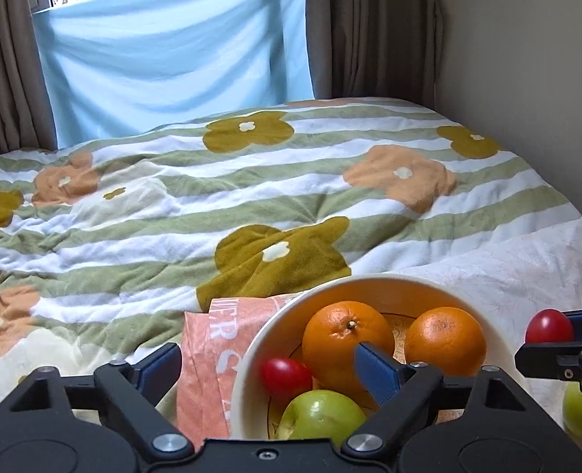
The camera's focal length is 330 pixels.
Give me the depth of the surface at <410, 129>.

Roughly 99 cm.

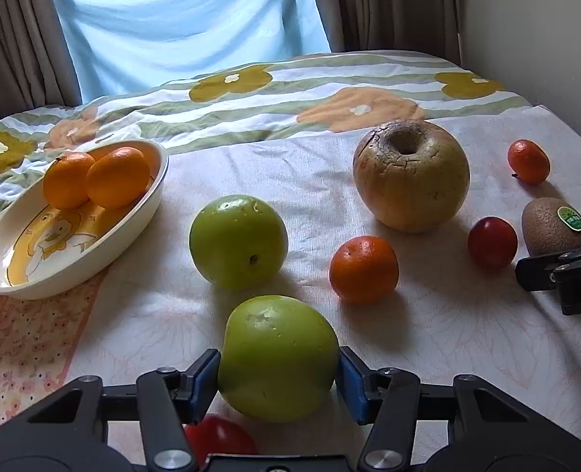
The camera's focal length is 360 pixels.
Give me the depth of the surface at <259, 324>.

Roughly 12 cm.

